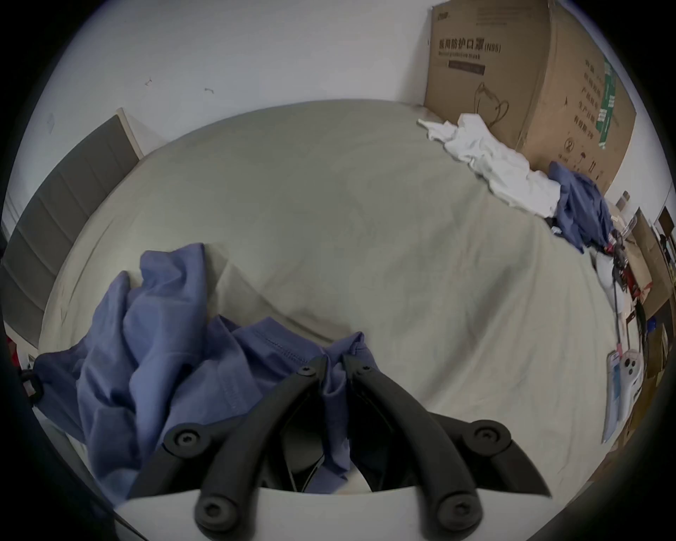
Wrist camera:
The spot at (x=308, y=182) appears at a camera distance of 25.1 cm.
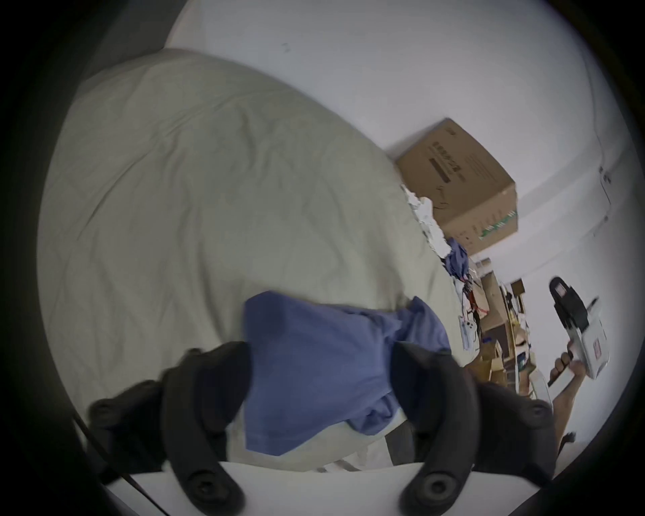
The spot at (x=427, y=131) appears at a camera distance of 88.2 cm.
